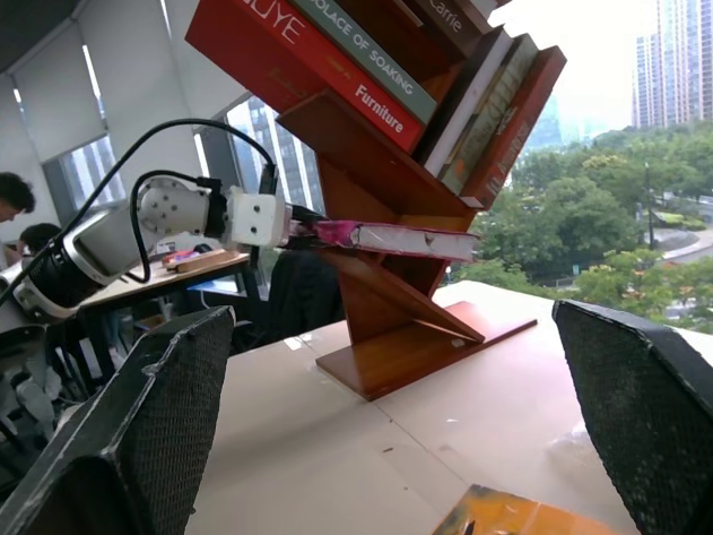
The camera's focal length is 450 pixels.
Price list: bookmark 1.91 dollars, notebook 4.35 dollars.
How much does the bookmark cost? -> The bookmark costs 1.91 dollars.
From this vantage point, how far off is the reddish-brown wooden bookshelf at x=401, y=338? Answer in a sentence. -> It's about 65.5 cm away.
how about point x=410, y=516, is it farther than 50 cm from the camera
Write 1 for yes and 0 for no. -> 0
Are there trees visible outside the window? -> Yes, there are green trees outside the window.
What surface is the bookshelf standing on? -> A white tabletop
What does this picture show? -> A robot arm holds a book with a pink cover at a slanted wooden bookshelf on a white table, with another gripper's black fingers in the foreground.
